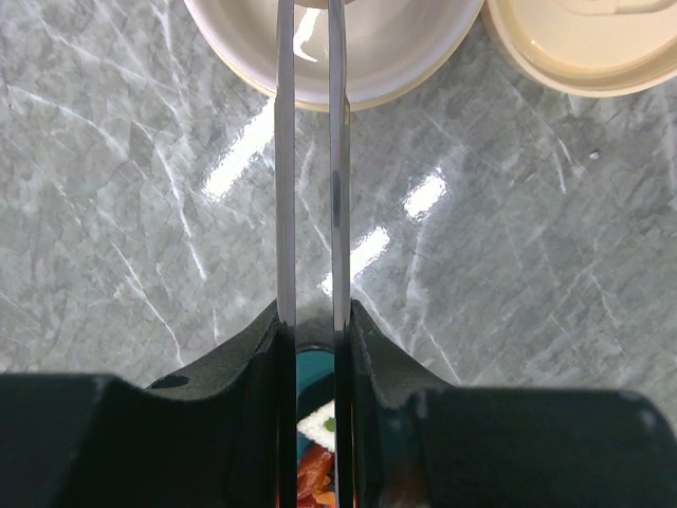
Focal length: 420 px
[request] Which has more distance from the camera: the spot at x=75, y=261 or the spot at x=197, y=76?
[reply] the spot at x=75, y=261
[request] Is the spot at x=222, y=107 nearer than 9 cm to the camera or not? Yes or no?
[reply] no
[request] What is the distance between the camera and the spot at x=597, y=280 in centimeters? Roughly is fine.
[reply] 25 cm
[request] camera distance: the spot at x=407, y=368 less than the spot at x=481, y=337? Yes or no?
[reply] yes
